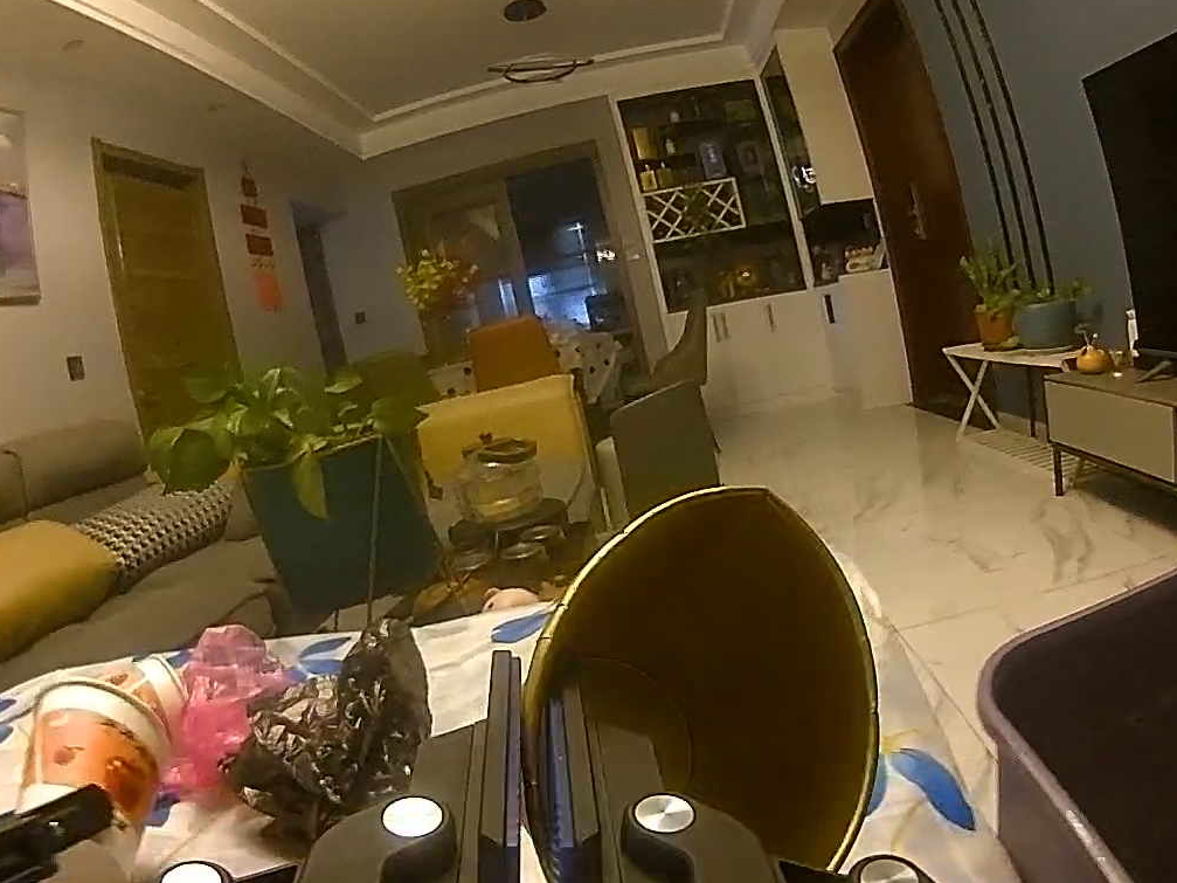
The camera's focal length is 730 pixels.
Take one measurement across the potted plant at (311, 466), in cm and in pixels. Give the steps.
True size ≈ 30.6 cm
Endpoints: (207, 368), (430, 577)
Apparent size = √((430 - 207)² + (577 - 368)²) = 306 px
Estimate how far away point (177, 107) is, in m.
2.943
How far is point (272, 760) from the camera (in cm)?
30.2
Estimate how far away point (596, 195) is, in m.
4.771
